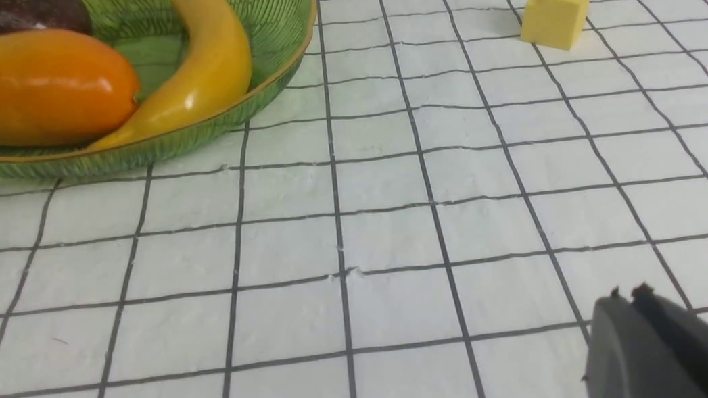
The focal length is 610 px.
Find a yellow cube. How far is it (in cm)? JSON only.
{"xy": [556, 10], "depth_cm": 40.0}
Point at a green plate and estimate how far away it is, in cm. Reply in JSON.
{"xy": [270, 21], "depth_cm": 43.3}
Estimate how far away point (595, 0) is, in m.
0.462
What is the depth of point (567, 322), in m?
0.260
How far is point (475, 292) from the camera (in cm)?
27.2
